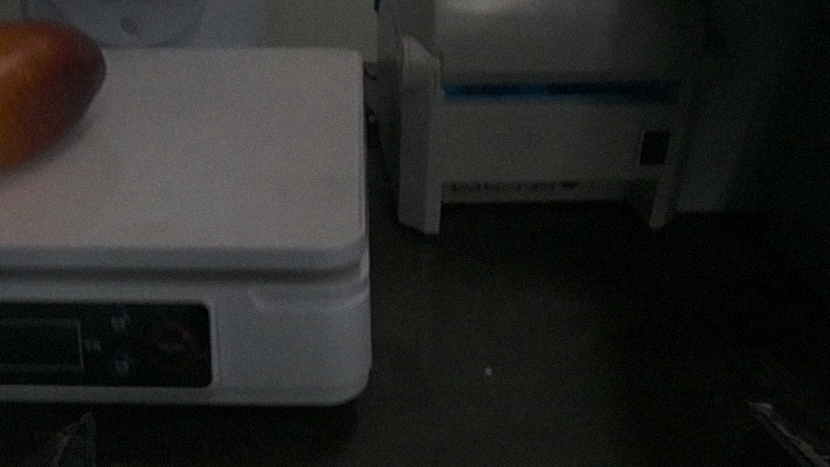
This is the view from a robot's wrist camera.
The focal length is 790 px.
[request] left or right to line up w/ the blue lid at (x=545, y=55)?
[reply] Right.
